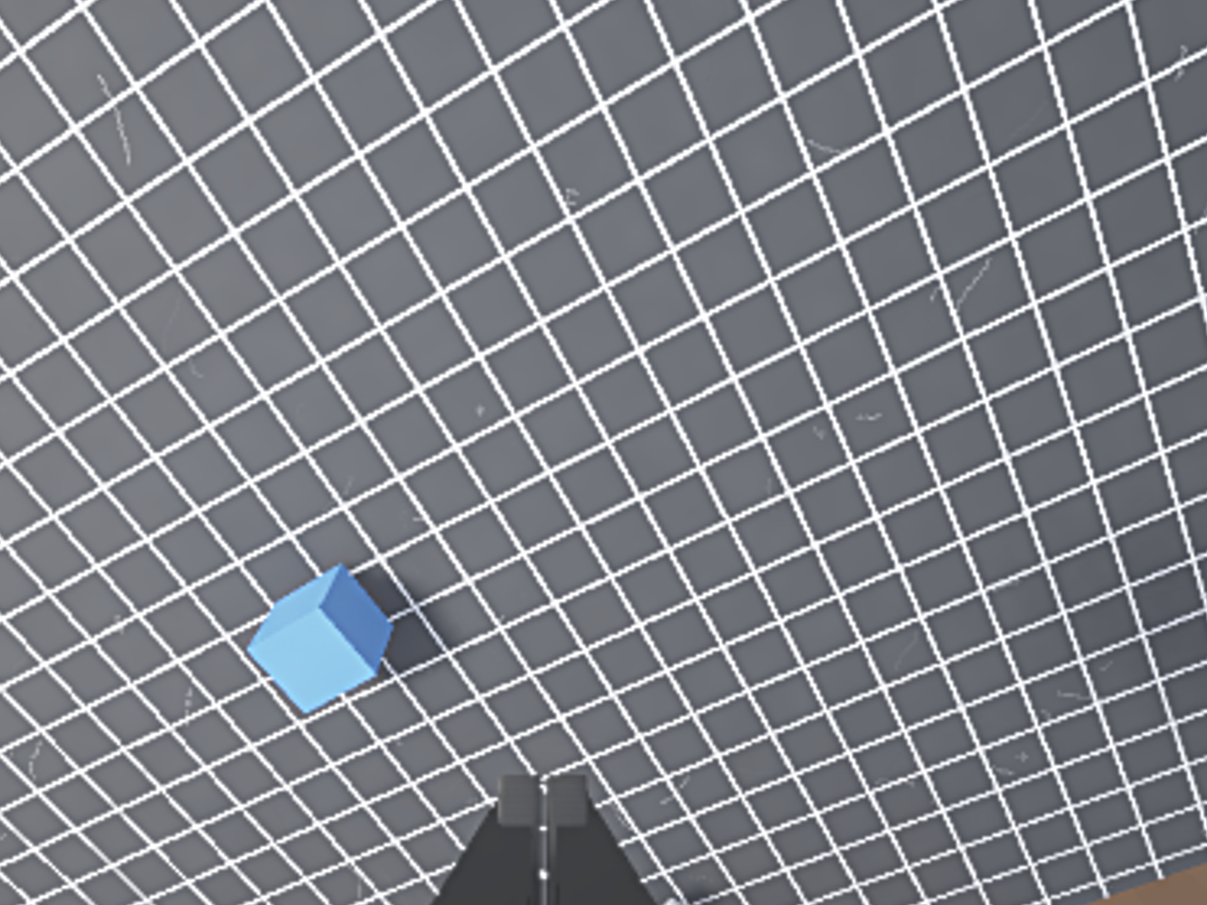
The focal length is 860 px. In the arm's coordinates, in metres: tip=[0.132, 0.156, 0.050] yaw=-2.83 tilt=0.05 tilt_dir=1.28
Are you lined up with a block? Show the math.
Block: at (323, 639)
Spot straight below the gripper: (556, 478)
Offset right in the image: about -0.061 m
Offset up in the image: about -0.036 m
Image right, in the arm's axes = (cos(yaw), sin(yaw)) = (cos(-2.83), sin(-2.83)) = (-0.952, -0.307)
Image up, in the arm's axes = (-sin(yaw), cos(yaw)) = (0.307, -0.952)
Move = offset right * image right + offset up * image up = -0.061 * (-0.952, -0.307) + (-0.036) * (0.307, -0.952) = (0.047, 0.053) m
Goal = tip + move = (0.132, 0.156) + (0.047, 0.053) = (0.179, 0.209) m
Length of the move = sqrt(0.047^2 + 0.053^2) = 0.071 m
Lined up (within 0.02 m)? 0.071 >= 0.02, so no
